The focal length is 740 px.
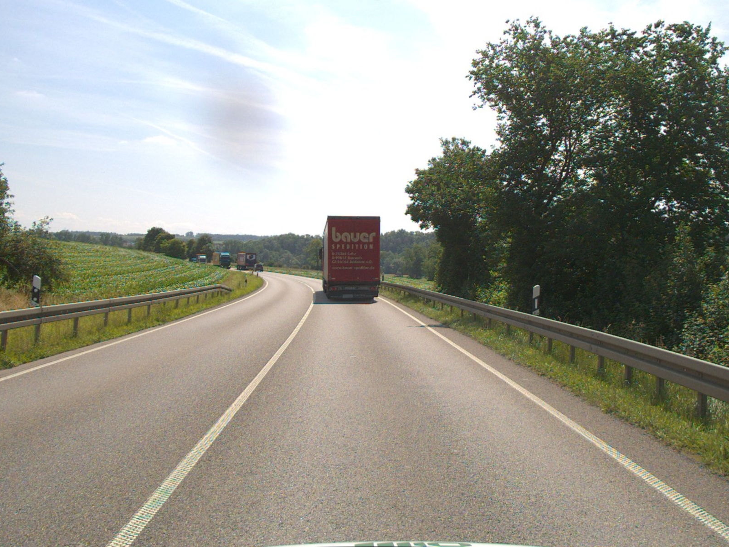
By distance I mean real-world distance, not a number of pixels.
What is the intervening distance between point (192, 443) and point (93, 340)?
9959 millimetres

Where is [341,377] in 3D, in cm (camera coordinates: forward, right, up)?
(1058, -34, -142)

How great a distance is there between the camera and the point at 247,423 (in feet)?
24.4

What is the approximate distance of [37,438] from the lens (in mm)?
6724

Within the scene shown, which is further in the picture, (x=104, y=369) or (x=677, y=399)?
(x=104, y=369)

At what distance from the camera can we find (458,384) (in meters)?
10.1

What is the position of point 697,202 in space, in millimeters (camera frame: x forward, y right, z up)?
(21473, 9774, 1986)

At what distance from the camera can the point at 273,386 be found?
973cm

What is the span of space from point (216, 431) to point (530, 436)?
2.98 m

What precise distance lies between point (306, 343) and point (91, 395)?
6670 mm

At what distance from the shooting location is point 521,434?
6978mm

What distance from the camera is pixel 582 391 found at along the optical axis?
9318mm

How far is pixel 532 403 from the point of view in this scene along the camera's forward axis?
8.63 meters

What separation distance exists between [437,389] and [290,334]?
8.60m

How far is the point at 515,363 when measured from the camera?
1253 cm

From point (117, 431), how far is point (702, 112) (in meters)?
19.9

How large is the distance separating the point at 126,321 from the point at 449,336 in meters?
8.77

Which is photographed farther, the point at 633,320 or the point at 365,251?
the point at 365,251

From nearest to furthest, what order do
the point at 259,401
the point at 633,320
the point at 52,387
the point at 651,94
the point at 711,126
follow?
the point at 259,401
the point at 52,387
the point at 633,320
the point at 651,94
the point at 711,126

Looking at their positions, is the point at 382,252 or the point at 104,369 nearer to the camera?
the point at 104,369

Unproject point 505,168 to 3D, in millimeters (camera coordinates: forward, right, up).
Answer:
(25737, 4971, 3506)

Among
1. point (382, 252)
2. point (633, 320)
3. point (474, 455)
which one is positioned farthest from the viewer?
point (382, 252)

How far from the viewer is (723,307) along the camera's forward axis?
1485 cm
